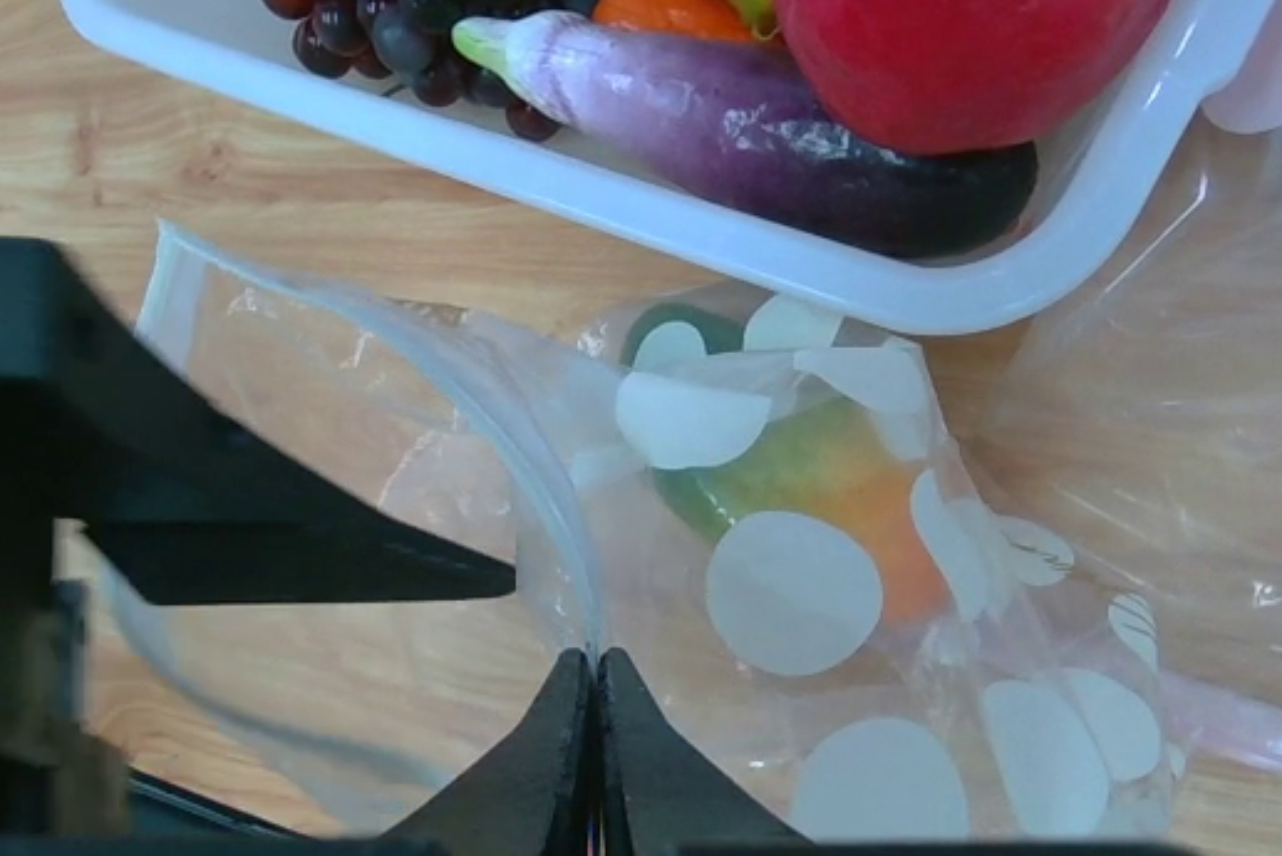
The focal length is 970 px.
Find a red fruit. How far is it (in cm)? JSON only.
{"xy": [938, 58], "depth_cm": 17.2}
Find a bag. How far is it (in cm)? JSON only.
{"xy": [817, 668], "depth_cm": 18.9}
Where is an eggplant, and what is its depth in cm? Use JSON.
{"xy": [722, 120], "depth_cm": 25.0}
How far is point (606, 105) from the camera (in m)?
0.269
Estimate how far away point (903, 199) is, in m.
0.232
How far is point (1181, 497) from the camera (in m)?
0.263
